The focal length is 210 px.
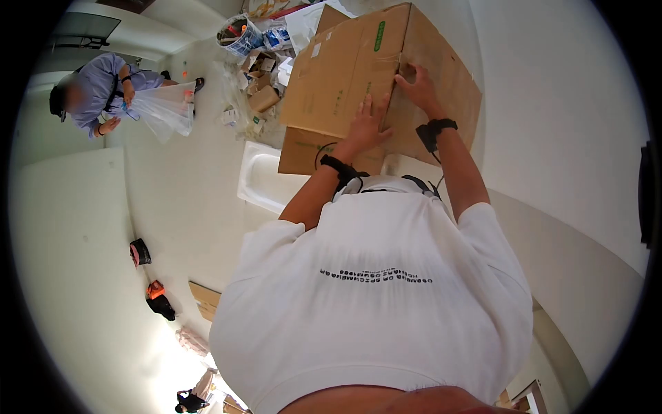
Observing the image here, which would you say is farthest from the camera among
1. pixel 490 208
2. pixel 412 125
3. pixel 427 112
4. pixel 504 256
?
pixel 412 125

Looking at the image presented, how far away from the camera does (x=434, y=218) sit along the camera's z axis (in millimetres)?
327

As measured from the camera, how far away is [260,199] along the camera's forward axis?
5.267ft

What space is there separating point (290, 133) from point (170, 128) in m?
0.990

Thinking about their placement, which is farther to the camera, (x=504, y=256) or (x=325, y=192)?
(x=325, y=192)

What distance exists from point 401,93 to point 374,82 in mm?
84

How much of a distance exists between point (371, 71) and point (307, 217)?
1.488 feet

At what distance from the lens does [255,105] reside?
1.387m

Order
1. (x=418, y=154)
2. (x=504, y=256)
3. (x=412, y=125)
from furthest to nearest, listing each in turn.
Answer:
1. (x=418, y=154)
2. (x=412, y=125)
3. (x=504, y=256)

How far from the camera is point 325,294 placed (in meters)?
0.230

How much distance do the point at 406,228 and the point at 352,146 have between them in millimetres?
222

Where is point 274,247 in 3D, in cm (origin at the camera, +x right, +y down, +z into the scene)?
(-9.9, 8.8, 34.2)

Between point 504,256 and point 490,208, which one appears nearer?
point 504,256

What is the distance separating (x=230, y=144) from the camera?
5.221ft

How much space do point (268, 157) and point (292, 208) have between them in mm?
1318

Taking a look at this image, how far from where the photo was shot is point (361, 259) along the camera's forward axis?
11.26 inches

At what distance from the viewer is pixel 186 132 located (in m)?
1.199

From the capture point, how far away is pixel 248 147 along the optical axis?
145.7cm

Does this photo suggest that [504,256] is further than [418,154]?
No

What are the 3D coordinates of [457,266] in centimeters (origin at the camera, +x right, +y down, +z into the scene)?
(16.7, 9.5, 23.9)

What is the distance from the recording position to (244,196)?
1.633 meters

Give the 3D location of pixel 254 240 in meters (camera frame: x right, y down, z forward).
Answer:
(-0.147, 0.083, 0.375)

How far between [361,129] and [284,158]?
601mm
